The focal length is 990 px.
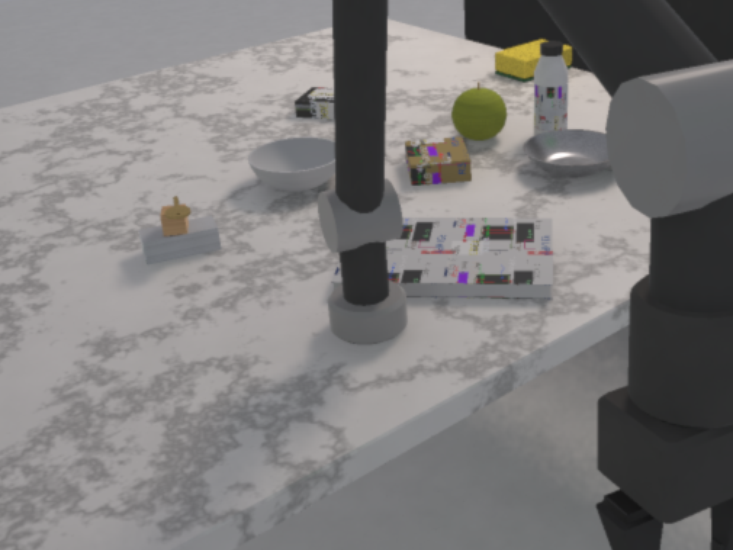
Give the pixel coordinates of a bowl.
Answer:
(295,160)

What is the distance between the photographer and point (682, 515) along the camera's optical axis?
1.403 ft

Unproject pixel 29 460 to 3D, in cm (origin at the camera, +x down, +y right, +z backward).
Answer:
(14.7, -26.7, -81.0)

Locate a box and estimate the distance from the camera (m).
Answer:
(437, 161), 1.225 m

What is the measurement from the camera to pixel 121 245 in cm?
114.5

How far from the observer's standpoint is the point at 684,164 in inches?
14.26

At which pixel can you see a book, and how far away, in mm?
(472, 259), 1017 mm

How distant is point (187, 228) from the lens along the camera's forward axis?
110.5 cm

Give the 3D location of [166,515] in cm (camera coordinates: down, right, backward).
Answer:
(17.6, -14.6, -73.8)

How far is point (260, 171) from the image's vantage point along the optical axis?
1216mm

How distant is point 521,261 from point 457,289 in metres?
0.077

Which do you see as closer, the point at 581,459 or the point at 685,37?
the point at 685,37

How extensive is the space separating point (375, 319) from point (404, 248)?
163 mm

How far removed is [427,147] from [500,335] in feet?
1.381

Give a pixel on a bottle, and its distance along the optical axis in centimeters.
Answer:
(550, 89), 130.2 centimeters

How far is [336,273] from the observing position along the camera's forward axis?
1.012m

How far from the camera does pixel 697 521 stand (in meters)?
1.518

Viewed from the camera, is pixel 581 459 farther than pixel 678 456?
Yes

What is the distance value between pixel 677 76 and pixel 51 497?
58.4 cm

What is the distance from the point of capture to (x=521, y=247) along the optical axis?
3.386ft
